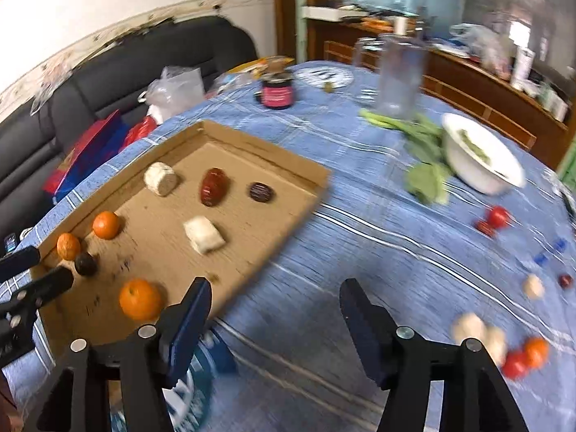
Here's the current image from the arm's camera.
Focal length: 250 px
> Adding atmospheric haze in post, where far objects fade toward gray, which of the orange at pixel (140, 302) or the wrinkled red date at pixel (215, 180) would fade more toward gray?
the wrinkled red date
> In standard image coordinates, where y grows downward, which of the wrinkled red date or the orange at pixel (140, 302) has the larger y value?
the orange
